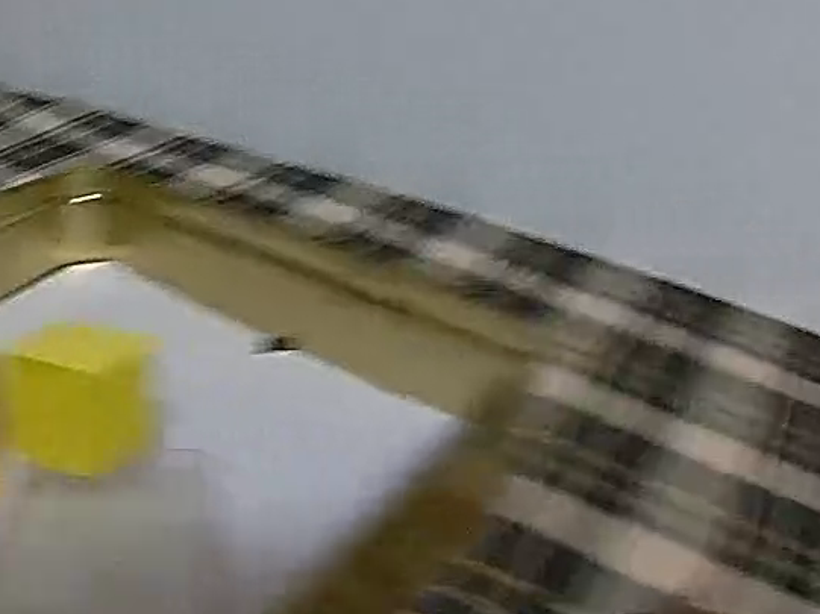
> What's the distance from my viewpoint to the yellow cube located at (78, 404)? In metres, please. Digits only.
0.22
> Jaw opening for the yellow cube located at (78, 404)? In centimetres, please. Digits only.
4
